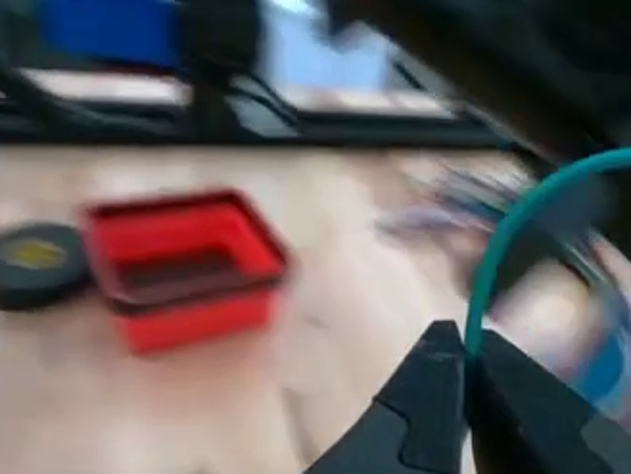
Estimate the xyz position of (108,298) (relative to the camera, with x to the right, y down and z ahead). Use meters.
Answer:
(-0.113, 0.034, 0.366)

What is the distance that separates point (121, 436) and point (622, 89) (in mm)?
300

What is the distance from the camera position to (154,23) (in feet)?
6.345

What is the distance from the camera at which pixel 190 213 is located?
1.548 feet

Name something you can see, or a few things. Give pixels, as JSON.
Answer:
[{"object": "teal wire", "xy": [474, 309]}]

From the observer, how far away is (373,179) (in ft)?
2.087

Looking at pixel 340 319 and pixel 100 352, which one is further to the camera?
pixel 340 319

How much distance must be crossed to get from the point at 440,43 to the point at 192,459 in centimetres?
24.8

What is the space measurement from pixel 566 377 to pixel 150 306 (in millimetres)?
269

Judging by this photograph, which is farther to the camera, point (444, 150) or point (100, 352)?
point (444, 150)

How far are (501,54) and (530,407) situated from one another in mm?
173

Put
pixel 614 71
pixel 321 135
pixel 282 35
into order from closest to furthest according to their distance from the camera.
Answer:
pixel 614 71 < pixel 321 135 < pixel 282 35

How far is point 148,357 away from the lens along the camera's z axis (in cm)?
40.0

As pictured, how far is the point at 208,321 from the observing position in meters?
0.402

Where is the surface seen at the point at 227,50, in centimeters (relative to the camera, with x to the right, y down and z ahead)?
(-7.7, -16.8, 58.2)

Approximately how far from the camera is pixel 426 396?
0.075m

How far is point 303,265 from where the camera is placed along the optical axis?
0.498m

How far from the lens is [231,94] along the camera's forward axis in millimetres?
629
